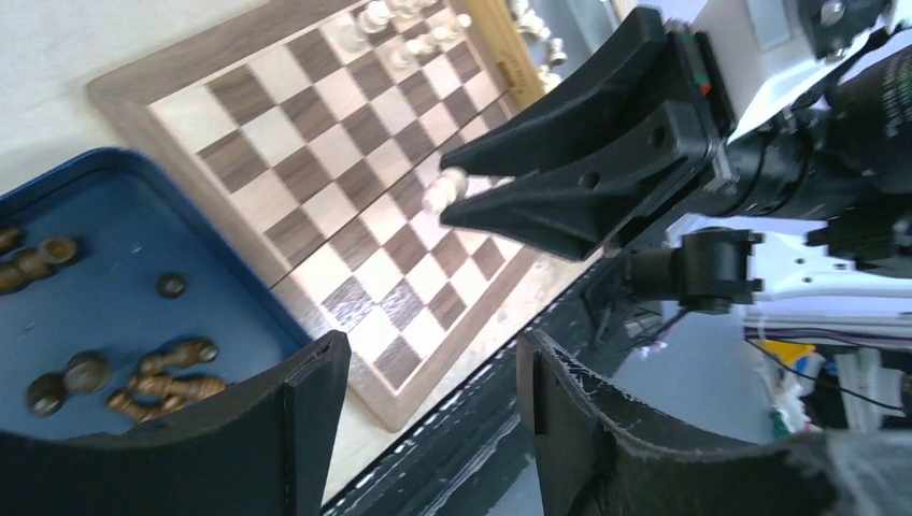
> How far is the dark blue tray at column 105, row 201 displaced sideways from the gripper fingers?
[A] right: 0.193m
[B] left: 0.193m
[B]
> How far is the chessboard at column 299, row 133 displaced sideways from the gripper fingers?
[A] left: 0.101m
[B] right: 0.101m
[A]
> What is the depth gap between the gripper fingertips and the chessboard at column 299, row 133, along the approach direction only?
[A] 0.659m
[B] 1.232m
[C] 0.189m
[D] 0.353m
[C]
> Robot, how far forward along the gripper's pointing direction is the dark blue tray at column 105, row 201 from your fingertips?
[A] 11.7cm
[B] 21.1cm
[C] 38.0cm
[A]
